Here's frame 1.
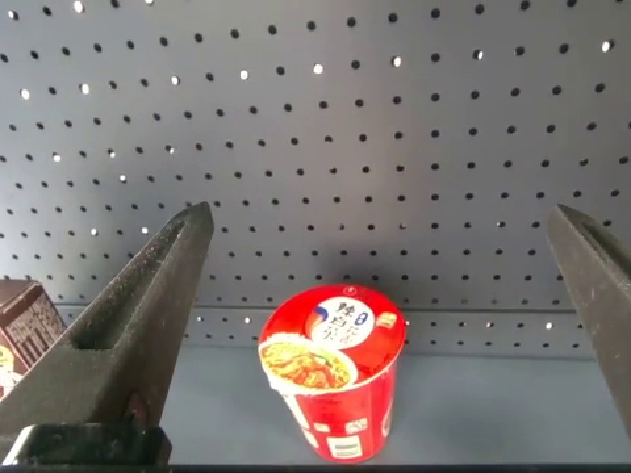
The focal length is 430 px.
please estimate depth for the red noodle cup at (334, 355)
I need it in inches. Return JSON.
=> {"answer_in": 10.9}
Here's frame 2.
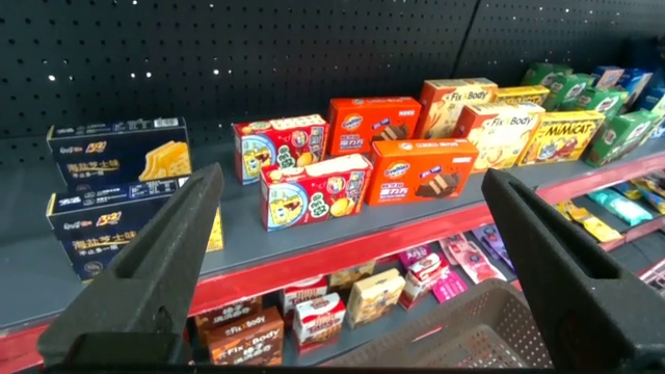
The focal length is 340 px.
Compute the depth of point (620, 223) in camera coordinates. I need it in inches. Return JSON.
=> {"answer_in": 51.0}
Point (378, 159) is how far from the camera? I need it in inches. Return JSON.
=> {"answer_in": 19.8}
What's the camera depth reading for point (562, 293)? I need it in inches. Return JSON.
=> {"answer_in": 3.2}
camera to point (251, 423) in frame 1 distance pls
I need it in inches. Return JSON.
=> {"answer_in": 14.3}
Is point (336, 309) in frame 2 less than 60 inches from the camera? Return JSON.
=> {"answer": true}
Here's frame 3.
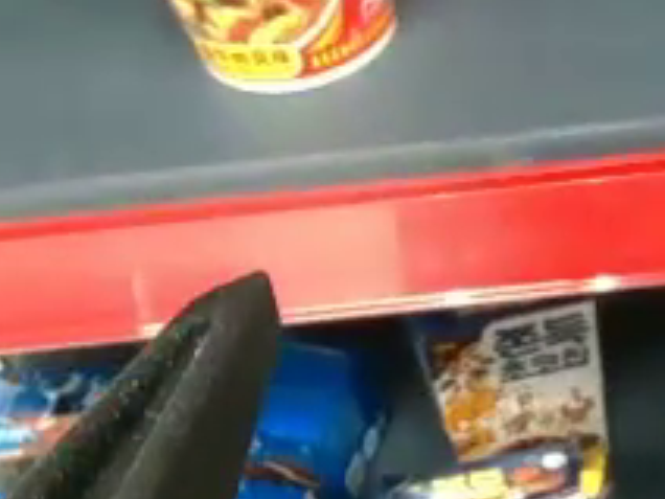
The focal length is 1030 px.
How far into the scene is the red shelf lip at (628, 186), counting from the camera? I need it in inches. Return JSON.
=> {"answer_in": 11.7}
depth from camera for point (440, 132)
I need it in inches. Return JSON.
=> {"answer_in": 12.4}
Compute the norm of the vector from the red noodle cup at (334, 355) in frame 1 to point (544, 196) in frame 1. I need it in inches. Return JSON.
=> {"answer_in": 7.4}
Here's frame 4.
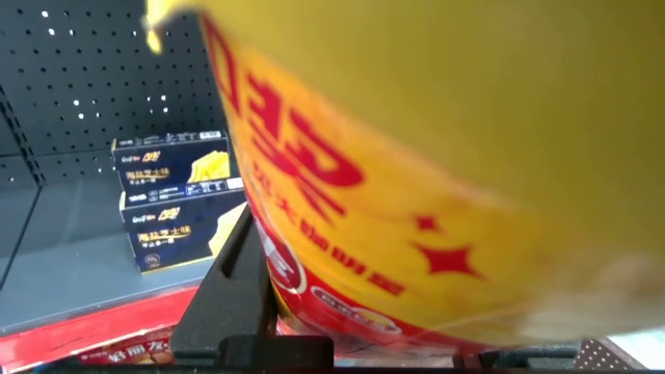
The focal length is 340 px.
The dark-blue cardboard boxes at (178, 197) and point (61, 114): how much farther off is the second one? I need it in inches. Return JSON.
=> {"answer_in": 4.5}
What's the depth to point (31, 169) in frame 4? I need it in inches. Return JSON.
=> {"answer_in": 21.4}
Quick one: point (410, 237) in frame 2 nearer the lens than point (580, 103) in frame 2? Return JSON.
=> {"answer": true}
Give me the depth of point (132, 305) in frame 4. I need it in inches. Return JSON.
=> {"answer_in": 16.2}
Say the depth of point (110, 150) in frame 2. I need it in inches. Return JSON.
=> {"answer_in": 18.1}
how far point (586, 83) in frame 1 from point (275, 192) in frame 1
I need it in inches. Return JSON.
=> {"answer_in": 8.8}
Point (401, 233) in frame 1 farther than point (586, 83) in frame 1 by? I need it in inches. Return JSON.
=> {"answer_in": 3.3}
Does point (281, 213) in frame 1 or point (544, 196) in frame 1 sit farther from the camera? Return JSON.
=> {"answer": "point (281, 213) in frame 1"}
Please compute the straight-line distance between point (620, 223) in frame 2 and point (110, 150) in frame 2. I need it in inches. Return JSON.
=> {"answer_in": 65.3}
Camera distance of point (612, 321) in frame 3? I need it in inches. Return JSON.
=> {"answer_in": 30.8}
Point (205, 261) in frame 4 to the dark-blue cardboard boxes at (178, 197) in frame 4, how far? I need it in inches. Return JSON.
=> {"answer_in": 4.4}
